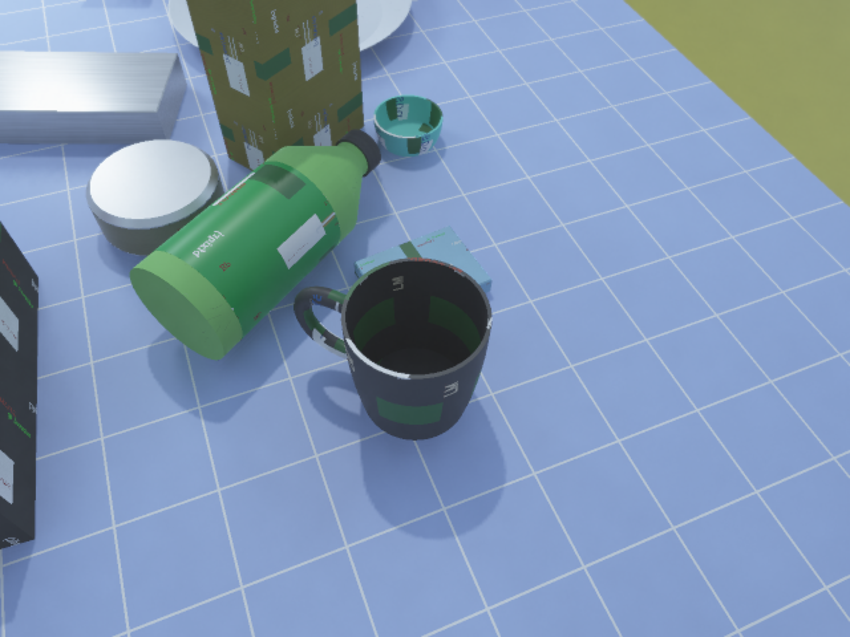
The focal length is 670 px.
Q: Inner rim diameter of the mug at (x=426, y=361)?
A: approx. 2.8 in
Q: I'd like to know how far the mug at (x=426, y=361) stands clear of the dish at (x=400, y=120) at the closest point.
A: approx. 6.6 in
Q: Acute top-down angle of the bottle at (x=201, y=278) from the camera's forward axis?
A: approx. 32°
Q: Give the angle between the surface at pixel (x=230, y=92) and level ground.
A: approx. 90°
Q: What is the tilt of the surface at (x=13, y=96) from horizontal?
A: approx. 0°
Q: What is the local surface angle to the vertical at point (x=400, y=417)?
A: approx. 6°
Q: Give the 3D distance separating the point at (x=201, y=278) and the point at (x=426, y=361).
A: approx. 5.3 in
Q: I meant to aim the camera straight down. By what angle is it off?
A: approx. 37°
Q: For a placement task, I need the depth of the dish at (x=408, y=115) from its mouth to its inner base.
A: approx. 0.8 in
